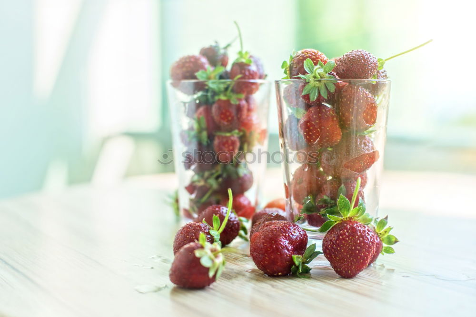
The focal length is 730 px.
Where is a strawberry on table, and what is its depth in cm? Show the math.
Position in the image: (282, 249)
Edge pixels: (250, 238), (313, 258)
Size in pixels = sqrt((313 - 250)^2 + (258 - 238)^2) = 66 px
Real size ≈ 4.5 cm
Depth = focal length * real size / size in pixels = 730 * 4.5 / 66 = 49.8 cm
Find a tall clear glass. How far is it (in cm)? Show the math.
Position in the image: (332, 146)
Edge pixels: (312, 237), (346, 80)
Size in pixels = sqrt((346 - 312)^2 + (237 - 80)^2) = 161 px
Real size ≈ 11.6 cm
Depth = focal length * real size / size in pixels = 730 * 11.6 / 161 = 52.6 cm
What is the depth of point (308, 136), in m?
0.52
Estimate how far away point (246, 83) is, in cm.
62.3
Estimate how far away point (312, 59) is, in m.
0.53
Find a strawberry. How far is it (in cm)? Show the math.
Position in the image: (245, 71)
Edge pixels: (235, 23), (248, 94)
Size in pixels = sqrt((248 - 235)^2 + (94 - 23)^2) = 72 px
Real size ≈ 6.2 cm
Depth = focal length * real size / size in pixels = 730 * 6.2 / 72 = 62.9 cm
